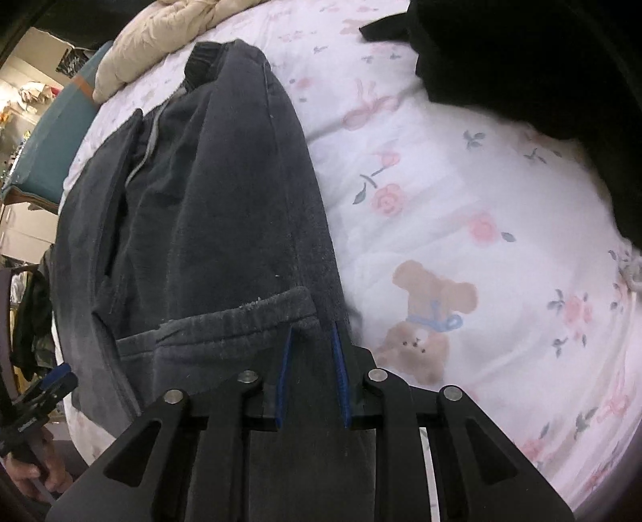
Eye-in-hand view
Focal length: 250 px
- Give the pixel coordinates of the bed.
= (x=461, y=180)
